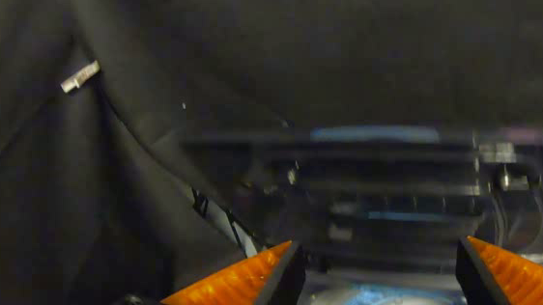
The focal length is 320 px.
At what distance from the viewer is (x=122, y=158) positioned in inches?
32.29

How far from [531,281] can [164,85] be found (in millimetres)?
751

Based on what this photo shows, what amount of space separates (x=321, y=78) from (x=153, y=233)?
2.791ft

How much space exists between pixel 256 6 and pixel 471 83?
400 millimetres

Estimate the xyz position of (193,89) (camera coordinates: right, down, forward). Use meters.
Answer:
(-0.181, -0.153, 0.687)

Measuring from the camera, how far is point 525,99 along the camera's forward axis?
0.419m

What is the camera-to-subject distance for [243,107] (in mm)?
676

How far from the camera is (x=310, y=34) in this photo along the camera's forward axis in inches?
19.26

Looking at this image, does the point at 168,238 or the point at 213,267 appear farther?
the point at 213,267

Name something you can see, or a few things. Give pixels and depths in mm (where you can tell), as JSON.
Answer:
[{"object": "booth wall", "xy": [430, 44], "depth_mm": 424}, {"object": "dark glass lid", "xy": [420, 189]}]

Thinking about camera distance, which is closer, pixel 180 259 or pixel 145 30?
pixel 145 30

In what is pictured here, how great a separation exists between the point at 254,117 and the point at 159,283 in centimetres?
91.6

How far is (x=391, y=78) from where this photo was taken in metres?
0.498

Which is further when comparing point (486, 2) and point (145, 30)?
point (145, 30)

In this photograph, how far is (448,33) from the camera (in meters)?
0.397

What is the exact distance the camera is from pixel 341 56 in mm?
501

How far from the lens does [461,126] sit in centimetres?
51.8

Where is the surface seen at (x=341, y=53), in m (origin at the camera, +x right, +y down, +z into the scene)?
(0.110, -0.190, 0.496)
